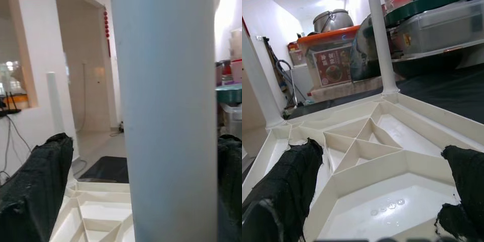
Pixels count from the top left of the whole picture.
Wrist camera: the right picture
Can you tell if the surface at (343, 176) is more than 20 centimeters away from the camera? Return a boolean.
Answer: True
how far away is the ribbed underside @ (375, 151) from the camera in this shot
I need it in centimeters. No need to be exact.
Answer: 30 centimeters.
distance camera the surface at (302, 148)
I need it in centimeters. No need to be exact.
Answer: 9 centimeters.
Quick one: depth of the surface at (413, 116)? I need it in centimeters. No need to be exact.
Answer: 40 centimeters.
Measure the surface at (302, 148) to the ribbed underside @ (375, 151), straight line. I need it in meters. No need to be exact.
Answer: 0.22 meters.
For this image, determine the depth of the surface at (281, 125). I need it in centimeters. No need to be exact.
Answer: 51 centimeters.
